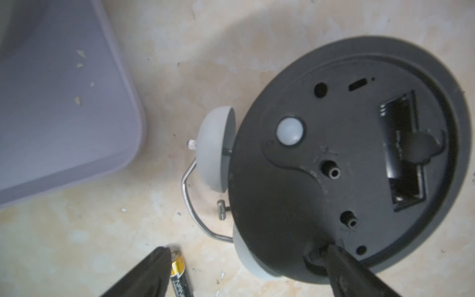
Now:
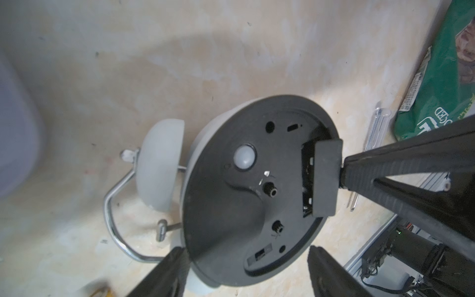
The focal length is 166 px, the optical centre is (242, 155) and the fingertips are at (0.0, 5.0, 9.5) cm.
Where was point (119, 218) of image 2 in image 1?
[192, 196]
